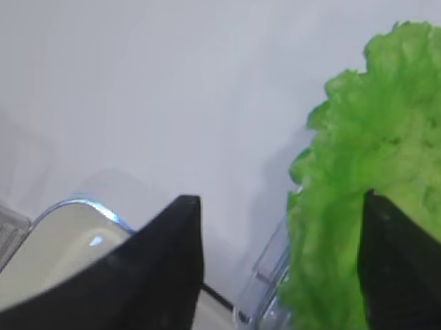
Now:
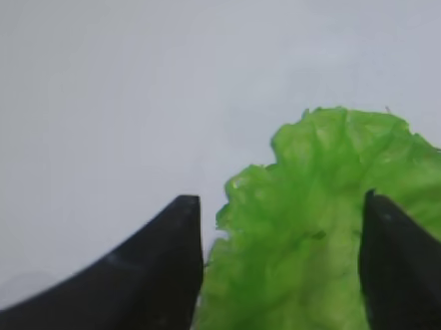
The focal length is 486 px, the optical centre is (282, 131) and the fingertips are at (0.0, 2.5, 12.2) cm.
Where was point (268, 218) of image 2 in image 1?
[357, 119]
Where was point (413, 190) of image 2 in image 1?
out of view
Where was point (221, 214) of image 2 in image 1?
[321, 110]
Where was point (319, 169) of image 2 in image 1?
[402, 81]
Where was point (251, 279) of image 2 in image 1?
[339, 171]
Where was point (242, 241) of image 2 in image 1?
[337, 136]
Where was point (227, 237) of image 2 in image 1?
[327, 130]
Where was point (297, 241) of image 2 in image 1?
[378, 144]
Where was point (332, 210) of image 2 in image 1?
[408, 120]
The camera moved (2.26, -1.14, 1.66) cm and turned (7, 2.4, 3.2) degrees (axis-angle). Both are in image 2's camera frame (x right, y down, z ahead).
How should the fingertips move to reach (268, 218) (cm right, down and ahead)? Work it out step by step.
In image 1: (357, 119)
Lens distortion: small
Without the rotation = (357, 119) rotated by (-7, -2.4, -3.2) degrees = (337, 175)
Disparity in x = 337 − 268 = 69 px
Pixels from centre = 337 − 282 = 55 px
Depth = (focal length × move right − pixels from centre × move ahead) / disparity = (486 × 2.26 − 55 × 1.66) / 69 = (1098.36 − 91.3) / 69 = 1007.06 / 69 = 14.6 cm
Right of the camera = (x − centre x) × depth / focal length = (268 − 282) × 14.6 / 486 = -0.4 cm
Down from the camera = (y − centre y) × depth / focal length = (218 − 131) × 14.6 / 486 = 2.6 cm
Offset = (right, down, depth) − fingertips = (-0.4, 2.6, 14.6) − (0.0, 2.5, 12.2) = (-0.4, 0.1, 2.4) cm
Would closing now pinch that exact spot? no
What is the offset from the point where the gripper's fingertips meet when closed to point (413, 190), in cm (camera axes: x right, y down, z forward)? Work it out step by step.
In image 1: out of view, so can't triangulate
Estimated depth ≈ 17.3 cm
Right of the camera = (x − centre x) × depth / focal length = (413 − 282) × 17.3 / 486 = 4.7 cm
Down from the camera = (y − centre y) × depth / focal length = (190 − 131) × 17.3 / 486 = 2.1 cm
Offset = (right, down, depth) − fingertips = (4.7, 2.1, 17.3) − (0.0, 2.5, 12.2) = (4.7, -0.4, 5.1) cm
Would closing now pinch that exact spot? no
